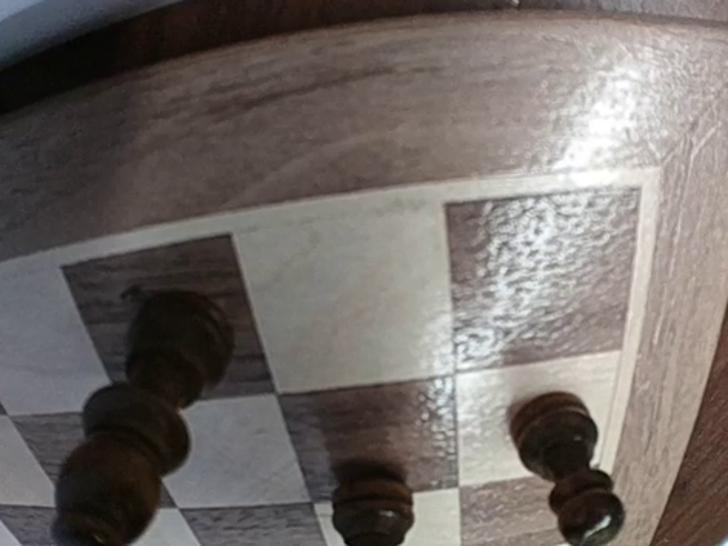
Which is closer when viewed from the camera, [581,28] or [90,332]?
[581,28]

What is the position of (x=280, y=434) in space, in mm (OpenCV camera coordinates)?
(-15, 29, 90)

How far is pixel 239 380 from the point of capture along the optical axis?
0.277ft

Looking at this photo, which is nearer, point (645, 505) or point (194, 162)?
point (194, 162)

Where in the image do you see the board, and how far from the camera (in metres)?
(345,268), 0.076 metres

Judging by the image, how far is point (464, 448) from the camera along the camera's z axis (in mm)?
92

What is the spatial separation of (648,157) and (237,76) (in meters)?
0.059

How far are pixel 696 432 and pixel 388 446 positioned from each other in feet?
0.336

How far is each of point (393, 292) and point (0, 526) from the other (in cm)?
13.0

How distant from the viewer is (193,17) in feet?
0.265

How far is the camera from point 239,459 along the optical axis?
93 mm

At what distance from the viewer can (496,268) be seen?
76mm

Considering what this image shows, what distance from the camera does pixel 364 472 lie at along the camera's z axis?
3.73 inches

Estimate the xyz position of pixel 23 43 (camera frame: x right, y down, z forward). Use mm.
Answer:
(-63, -44, 77)

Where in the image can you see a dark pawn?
(373,512)

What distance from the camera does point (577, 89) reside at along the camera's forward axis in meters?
0.064

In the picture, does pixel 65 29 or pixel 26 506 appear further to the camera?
pixel 26 506

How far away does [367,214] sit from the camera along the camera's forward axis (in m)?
0.072
